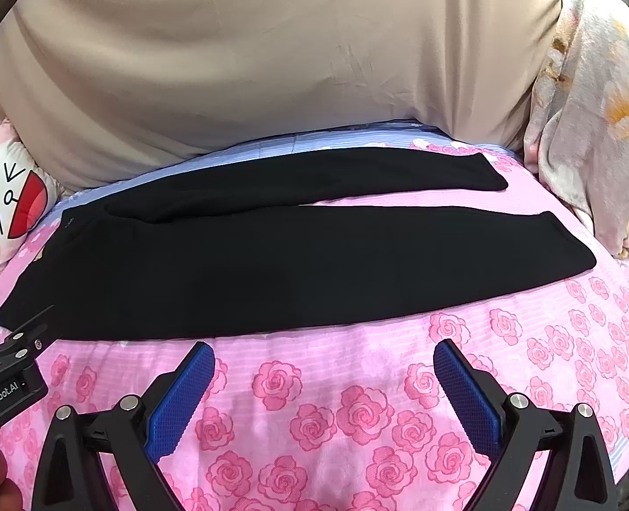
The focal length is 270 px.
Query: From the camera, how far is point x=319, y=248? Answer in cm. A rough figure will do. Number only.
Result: 27
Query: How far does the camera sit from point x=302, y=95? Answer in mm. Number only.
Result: 426
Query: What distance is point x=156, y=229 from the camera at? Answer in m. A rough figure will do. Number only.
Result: 0.32
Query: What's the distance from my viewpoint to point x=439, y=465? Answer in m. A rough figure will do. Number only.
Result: 0.12
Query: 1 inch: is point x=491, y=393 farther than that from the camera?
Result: yes
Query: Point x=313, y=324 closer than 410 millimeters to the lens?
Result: yes
